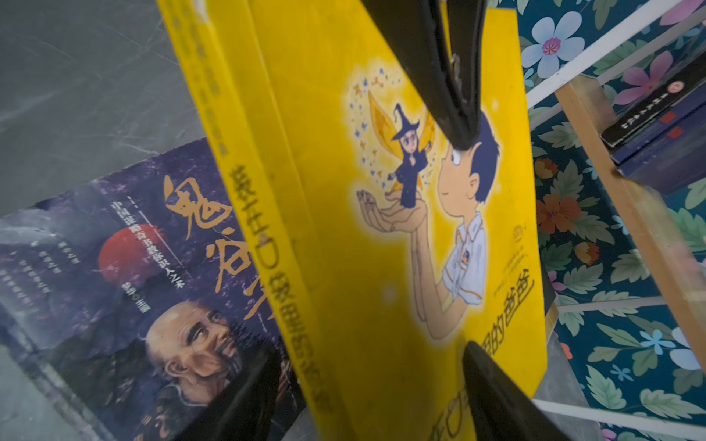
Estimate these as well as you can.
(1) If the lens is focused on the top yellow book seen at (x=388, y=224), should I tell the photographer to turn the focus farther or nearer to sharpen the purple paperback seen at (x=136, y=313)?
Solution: farther
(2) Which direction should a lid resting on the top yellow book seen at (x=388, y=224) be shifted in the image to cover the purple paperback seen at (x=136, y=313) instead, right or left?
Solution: left
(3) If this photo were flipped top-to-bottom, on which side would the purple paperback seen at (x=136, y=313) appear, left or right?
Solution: left
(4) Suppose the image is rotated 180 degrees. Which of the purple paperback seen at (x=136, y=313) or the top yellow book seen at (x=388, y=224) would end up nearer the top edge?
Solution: the purple paperback
